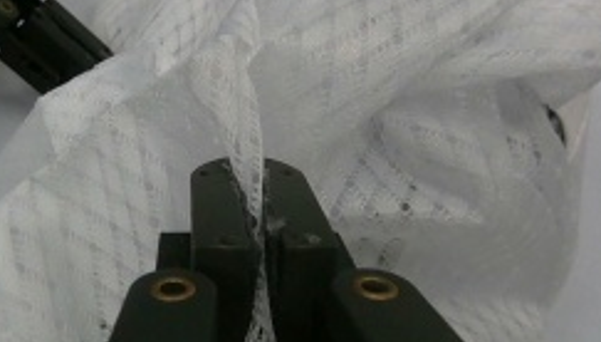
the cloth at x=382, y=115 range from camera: 15 cm
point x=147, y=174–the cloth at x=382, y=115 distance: 7 cm
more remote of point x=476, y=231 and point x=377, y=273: Point x=476, y=231
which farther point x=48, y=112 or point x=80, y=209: Point x=48, y=112
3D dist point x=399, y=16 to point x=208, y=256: 10 cm
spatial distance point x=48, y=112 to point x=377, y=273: 12 cm
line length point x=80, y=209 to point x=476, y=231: 10 cm
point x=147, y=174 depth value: 14 cm
